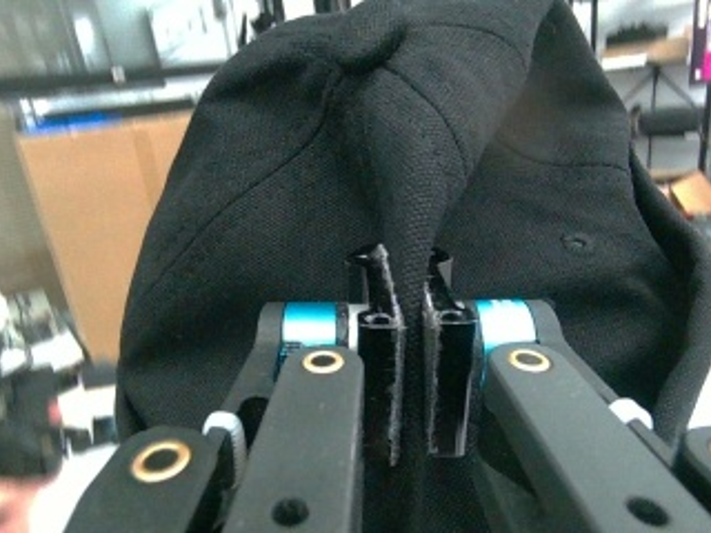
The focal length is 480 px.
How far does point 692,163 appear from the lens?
272.3 cm

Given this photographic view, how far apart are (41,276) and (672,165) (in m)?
3.35

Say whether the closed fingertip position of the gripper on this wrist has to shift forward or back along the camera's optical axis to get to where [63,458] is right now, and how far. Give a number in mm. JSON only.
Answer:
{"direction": "forward", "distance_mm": 157}

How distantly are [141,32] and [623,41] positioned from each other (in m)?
2.71

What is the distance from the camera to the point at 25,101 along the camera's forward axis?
94.9 cm

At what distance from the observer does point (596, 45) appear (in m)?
3.00

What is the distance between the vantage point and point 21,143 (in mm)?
1486

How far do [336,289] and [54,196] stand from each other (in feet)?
5.82

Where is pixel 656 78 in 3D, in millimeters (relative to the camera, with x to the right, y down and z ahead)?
(1808, -1129, 2923)

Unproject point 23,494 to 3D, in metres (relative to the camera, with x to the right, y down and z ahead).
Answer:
(-0.190, 0.130, 0.269)

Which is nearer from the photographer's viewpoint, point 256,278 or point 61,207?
point 256,278

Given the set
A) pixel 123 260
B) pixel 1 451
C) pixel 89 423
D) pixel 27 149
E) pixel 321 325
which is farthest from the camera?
pixel 123 260

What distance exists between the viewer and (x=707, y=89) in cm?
257.5

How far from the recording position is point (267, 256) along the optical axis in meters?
0.13

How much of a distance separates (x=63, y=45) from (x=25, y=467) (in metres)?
2.21

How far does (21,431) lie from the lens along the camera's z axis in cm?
26.5

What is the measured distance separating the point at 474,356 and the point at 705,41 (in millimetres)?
1831

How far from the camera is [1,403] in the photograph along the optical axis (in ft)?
0.94

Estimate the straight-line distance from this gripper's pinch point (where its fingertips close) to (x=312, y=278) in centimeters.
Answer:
2.5

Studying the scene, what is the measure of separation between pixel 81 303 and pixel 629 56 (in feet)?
10.31

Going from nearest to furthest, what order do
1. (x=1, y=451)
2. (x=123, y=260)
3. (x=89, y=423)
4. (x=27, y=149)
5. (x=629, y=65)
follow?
(x=1, y=451), (x=89, y=423), (x=27, y=149), (x=123, y=260), (x=629, y=65)

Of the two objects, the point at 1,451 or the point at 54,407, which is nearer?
the point at 1,451

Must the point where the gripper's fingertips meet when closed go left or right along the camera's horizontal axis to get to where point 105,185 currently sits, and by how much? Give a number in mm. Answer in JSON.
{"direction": "left", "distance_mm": 874}

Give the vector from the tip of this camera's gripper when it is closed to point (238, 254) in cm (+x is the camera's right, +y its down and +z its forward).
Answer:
(-3.7, -1.0, 1.5)

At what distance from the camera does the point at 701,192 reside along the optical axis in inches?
92.69

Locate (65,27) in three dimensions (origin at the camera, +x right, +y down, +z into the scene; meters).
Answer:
(-1.186, -0.977, 1.930)

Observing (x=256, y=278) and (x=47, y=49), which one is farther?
(x=47, y=49)
